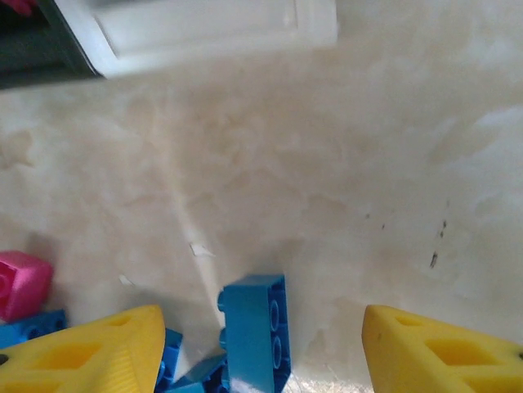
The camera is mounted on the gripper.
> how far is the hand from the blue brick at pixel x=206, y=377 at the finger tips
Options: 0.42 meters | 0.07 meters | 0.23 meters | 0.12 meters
0.07 meters
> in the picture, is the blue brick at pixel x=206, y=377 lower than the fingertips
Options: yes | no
yes
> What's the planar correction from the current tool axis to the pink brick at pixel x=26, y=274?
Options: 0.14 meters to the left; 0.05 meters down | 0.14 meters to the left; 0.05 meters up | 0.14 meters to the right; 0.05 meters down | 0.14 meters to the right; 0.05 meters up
0.14 meters to the left; 0.05 meters down
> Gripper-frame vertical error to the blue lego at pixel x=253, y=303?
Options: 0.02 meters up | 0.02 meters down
0.02 meters down
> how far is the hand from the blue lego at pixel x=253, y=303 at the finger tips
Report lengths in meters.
0.04 meters.
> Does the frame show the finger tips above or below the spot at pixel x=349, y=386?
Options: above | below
above
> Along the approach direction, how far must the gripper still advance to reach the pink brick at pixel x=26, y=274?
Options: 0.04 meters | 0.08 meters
0.08 meters
